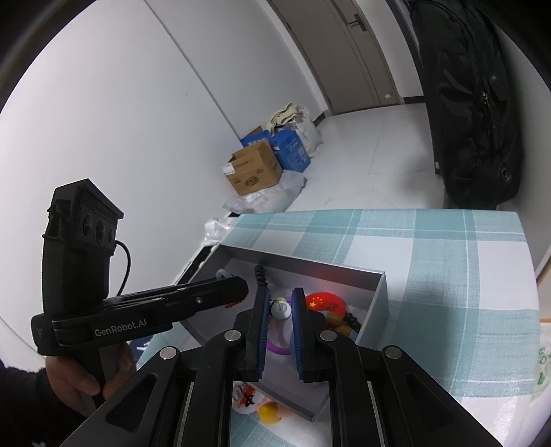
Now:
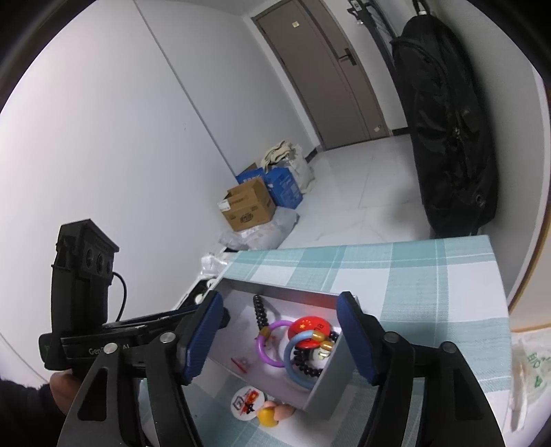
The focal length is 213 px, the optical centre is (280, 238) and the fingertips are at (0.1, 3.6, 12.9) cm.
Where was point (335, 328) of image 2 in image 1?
[351, 309]
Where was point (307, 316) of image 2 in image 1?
[318, 293]
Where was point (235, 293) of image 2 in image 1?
[235, 262]
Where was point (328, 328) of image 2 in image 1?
[343, 309]
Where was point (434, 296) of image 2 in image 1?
[464, 276]
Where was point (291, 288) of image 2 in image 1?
[299, 258]
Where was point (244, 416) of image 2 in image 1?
[242, 409]
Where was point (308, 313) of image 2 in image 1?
[319, 289]
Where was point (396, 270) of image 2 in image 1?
[420, 241]
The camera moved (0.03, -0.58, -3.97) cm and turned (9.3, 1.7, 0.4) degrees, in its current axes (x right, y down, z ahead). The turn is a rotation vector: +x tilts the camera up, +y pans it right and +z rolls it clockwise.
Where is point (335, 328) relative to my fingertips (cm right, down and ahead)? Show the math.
Same point in image 1: (351, 309)
Lens distortion: too large to triangulate
Depth by eye ≈ 19.8 cm
Right of the camera ≈ 5.6 cm
Down from the camera ≈ 9.2 cm
From the fingertips = (right, down, depth) − fingertips = (5.6, 9.2, 19.8) − (0.1, 3.6, 12.9) = (5.5, 5.6, 6.9) cm
Would the fingertips close on that exact spot? no
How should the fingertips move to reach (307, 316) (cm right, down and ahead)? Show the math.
Same point in image 1: (318, 293)
Lens distortion: too large to triangulate
Depth by eye ≈ 21.0 cm
Right of the camera ≈ 2.8 cm
Down from the camera ≈ 8.2 cm
From the fingertips = (right, down, depth) − fingertips = (2.8, 8.2, 21.0) − (0.1, 3.6, 12.9) = (2.7, 4.6, 8.1) cm
Would the fingertips close on that exact spot? no
